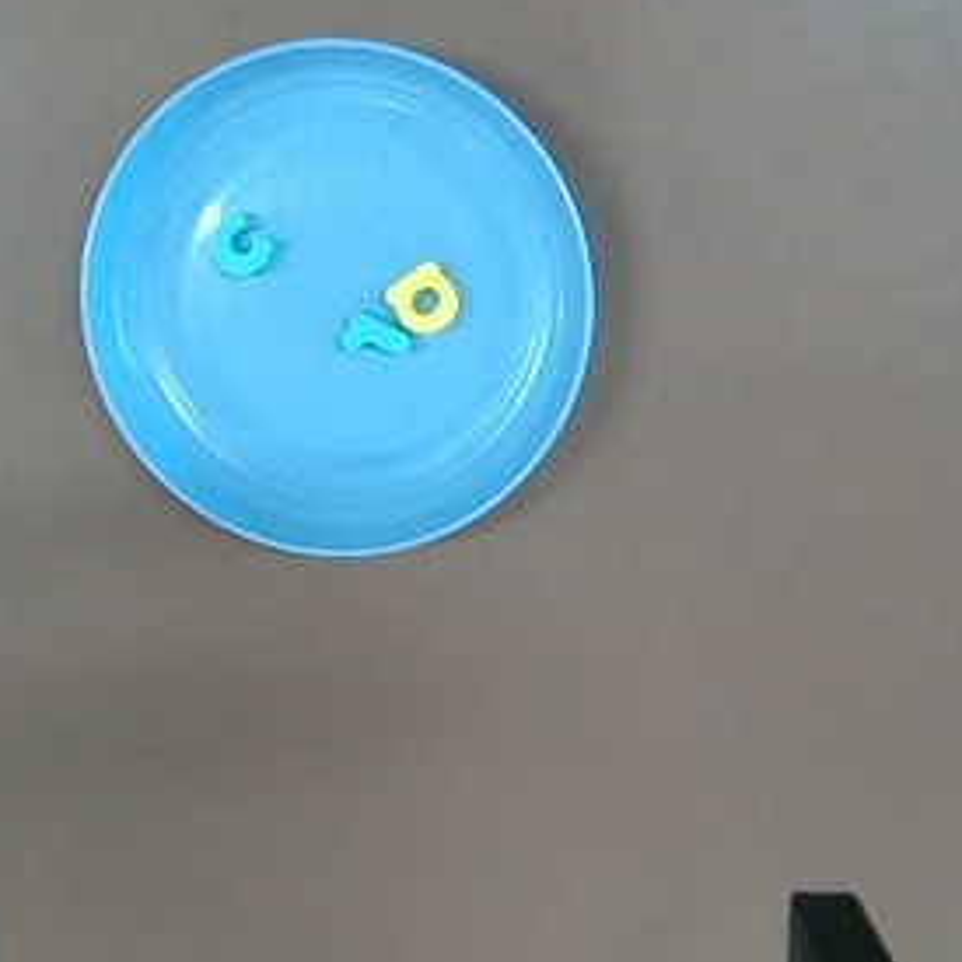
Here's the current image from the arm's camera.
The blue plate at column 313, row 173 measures 19.7 cm across.
